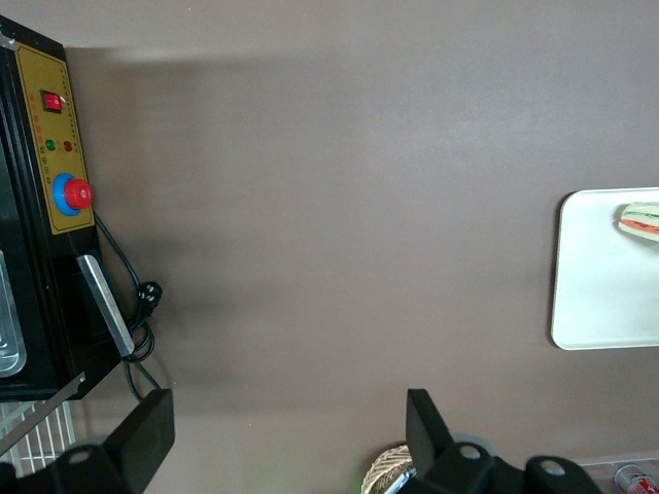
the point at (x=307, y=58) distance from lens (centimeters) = 55.5
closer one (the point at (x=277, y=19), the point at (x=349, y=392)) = point at (x=277, y=19)
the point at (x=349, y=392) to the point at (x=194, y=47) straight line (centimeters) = 57.3
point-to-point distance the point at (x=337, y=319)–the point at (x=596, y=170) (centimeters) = 45.2
